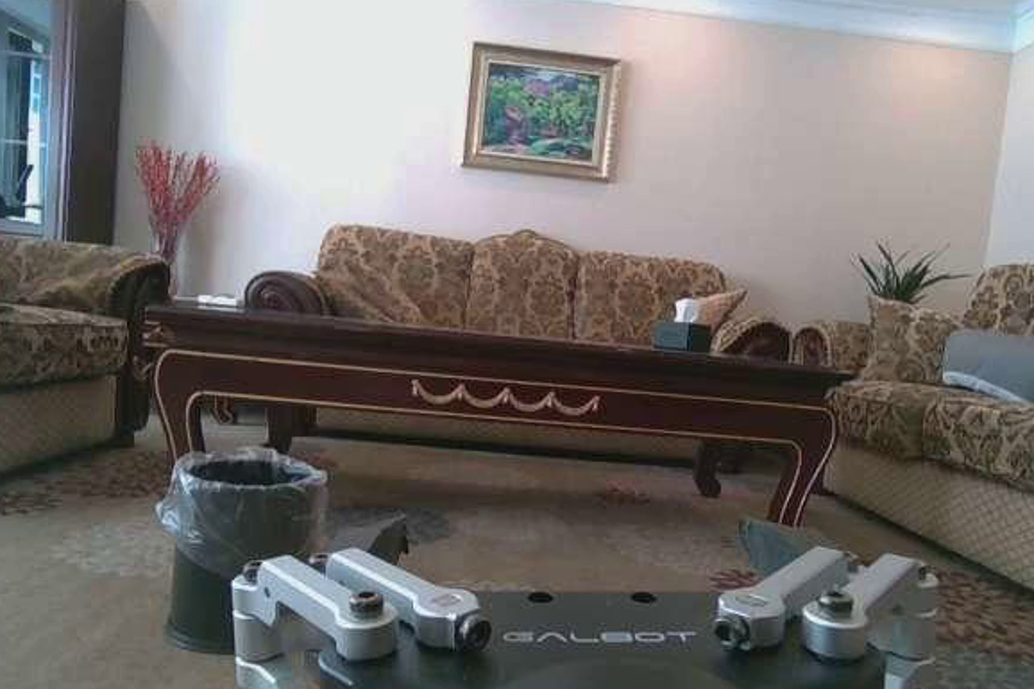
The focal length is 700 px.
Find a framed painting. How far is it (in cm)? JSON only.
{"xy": [542, 106], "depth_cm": 373.3}
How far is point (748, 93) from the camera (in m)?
3.80
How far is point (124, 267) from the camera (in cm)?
222.6
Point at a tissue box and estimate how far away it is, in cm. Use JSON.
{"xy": [678, 333], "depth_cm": 203.8}
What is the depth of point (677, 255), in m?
3.83
